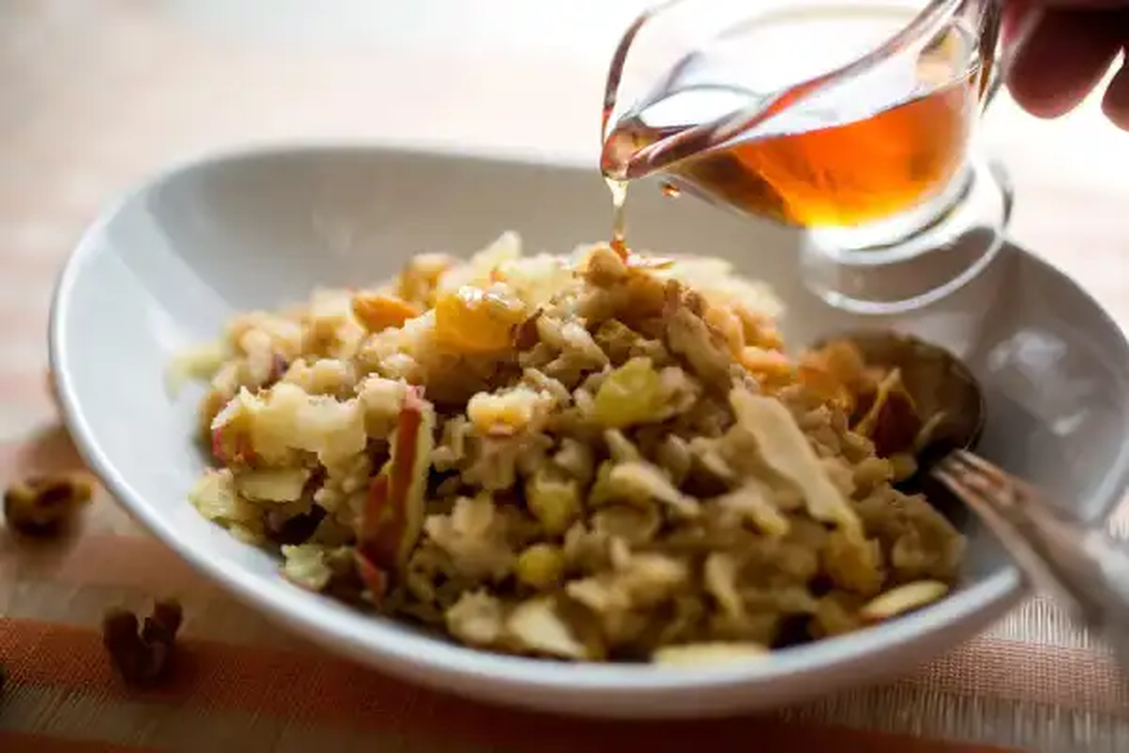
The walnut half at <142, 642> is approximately 0.7 inches in width.
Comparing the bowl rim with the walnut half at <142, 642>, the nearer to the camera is the bowl rim.
